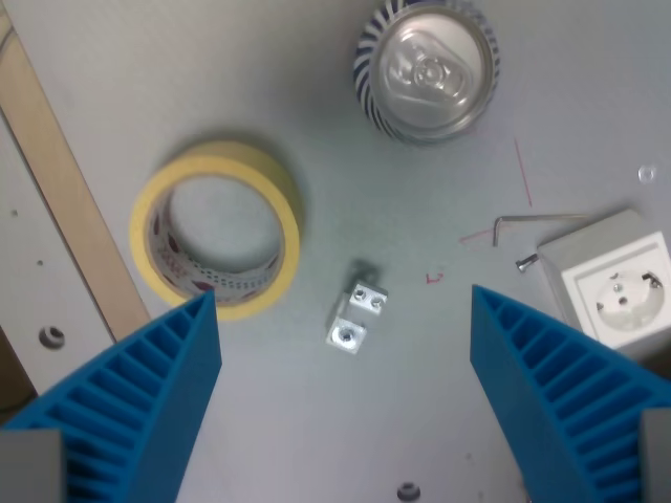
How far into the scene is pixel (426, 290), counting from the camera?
429 mm.
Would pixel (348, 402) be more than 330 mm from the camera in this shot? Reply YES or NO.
YES.
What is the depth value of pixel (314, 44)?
376 mm.
